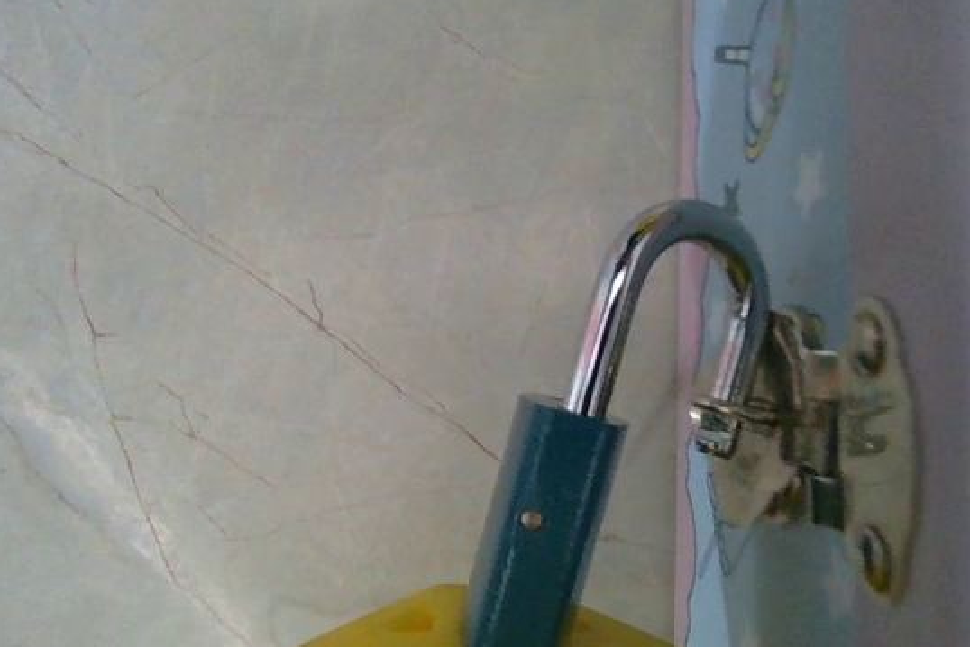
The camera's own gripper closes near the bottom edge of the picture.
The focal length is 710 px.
My camera shows the metal hasp seen at x=826, y=444; should I move up or down in this frame to point straight at it? up
Give me the range from the camera to the metal hasp seen at x=826, y=444. Report lengths in cm. Leave out the unit. 6.8
Camera view: the metal hasp seen at x=826, y=444 left or right of the gripper? right
